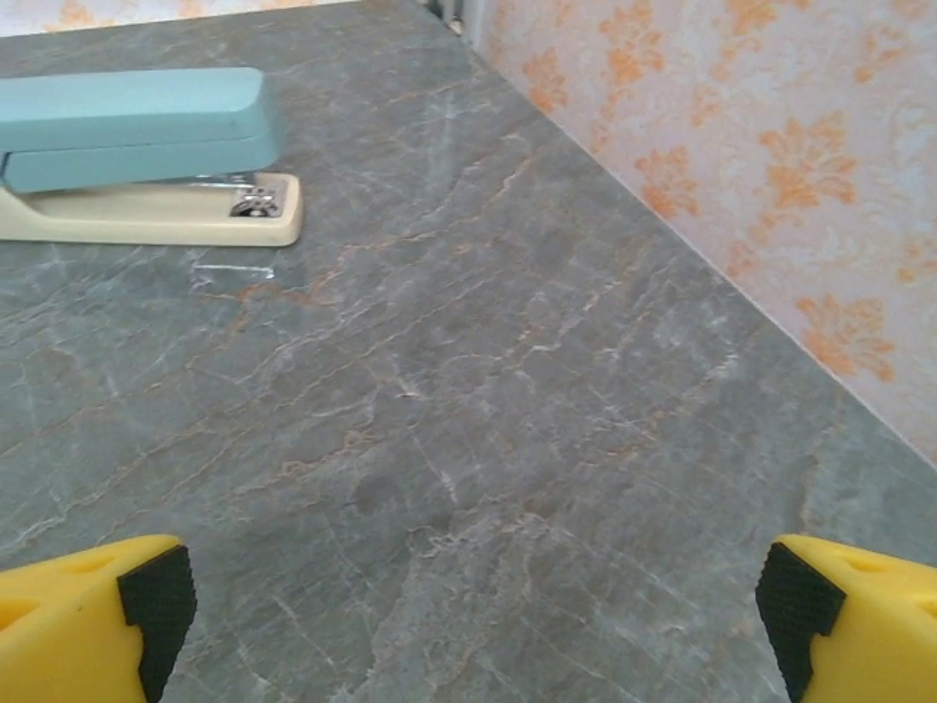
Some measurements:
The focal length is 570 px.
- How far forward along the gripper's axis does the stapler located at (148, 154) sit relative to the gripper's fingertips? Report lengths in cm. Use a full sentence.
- The forward offset of the stapler located at (148, 154) from the gripper's fingertips along the gripper's axis is 15.8 centimeters.
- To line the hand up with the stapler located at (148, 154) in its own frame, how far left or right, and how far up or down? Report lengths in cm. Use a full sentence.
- The in-plane displacement from the gripper axis to the stapler located at (148, 154) amounts to 12.5 centimeters left and 4.4 centimeters up.
